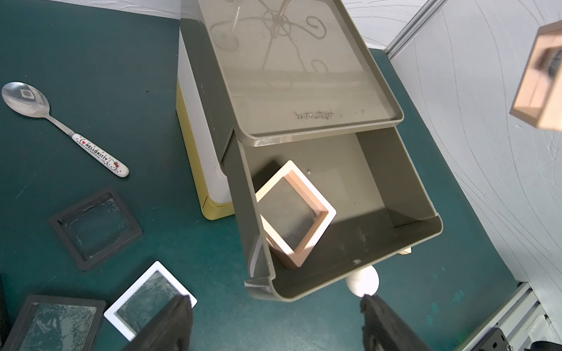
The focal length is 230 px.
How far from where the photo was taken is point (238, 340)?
0.297m

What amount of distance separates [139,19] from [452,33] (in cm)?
78.2

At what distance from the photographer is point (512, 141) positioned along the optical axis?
58.2cm

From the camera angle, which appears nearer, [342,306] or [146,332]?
[146,332]

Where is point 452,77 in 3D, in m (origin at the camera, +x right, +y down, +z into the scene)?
(0.488, -0.259, 0.676)

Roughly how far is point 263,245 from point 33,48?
1.462 feet

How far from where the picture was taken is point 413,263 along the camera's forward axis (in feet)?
1.535

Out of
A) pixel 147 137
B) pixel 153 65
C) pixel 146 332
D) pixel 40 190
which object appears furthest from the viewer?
pixel 153 65

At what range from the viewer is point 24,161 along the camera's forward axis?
0.913ft

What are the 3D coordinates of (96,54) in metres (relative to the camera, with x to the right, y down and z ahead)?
(-0.293, -0.179, 0.368)

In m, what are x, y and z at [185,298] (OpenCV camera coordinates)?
(-0.038, 0.046, 0.092)

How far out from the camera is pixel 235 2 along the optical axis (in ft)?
0.726

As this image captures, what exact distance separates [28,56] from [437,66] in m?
0.916

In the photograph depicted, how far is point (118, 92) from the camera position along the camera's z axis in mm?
359

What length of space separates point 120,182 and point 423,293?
1.794ft

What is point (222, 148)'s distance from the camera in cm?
20.1

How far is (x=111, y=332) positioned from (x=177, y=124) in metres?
0.270

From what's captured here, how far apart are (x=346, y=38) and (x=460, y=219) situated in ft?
1.782

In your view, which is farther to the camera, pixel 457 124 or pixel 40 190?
pixel 457 124

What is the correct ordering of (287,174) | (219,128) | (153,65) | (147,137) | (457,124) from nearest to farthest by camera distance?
1. (219,128)
2. (287,174)
3. (147,137)
4. (153,65)
5. (457,124)

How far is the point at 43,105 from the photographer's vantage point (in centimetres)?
30.1

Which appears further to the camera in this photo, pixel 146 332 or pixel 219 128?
pixel 219 128

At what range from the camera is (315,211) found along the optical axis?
0.237m
